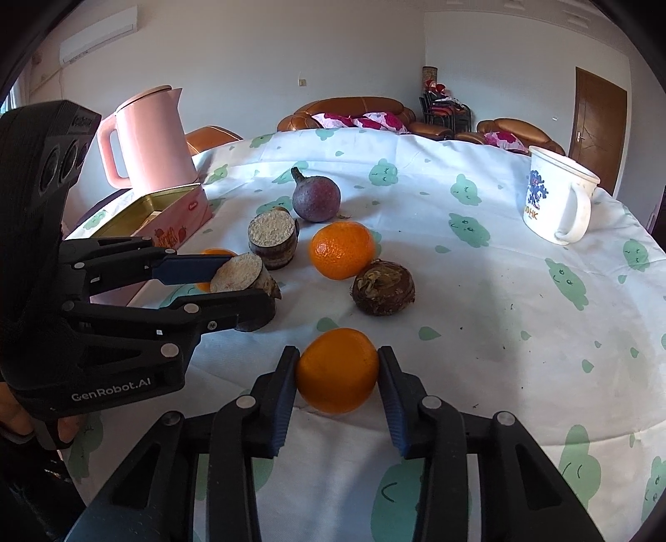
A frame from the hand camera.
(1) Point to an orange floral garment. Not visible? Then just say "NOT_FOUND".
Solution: NOT_FOUND
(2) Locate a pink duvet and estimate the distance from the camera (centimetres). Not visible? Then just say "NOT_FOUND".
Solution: NOT_FOUND
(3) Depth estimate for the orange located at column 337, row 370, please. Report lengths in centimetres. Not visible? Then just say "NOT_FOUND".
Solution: about 9.7 centimetres
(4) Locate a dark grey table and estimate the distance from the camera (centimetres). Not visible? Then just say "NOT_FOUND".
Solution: NOT_FOUND
